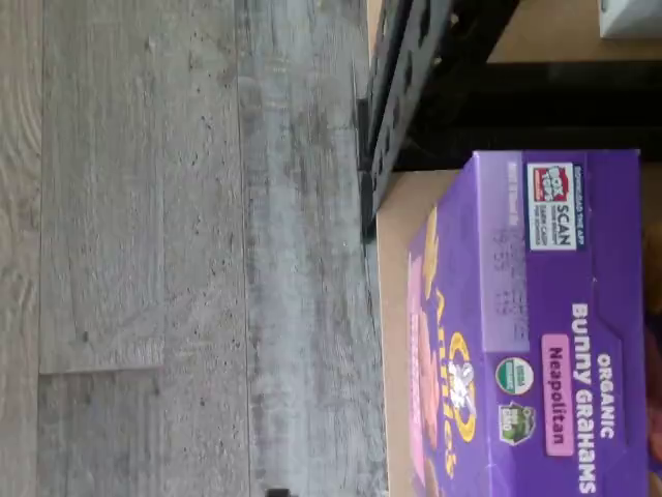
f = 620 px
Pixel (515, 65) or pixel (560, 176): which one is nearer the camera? pixel (560, 176)
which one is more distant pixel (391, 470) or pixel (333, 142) pixel (333, 142)
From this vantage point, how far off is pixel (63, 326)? roughly 43.4 cm
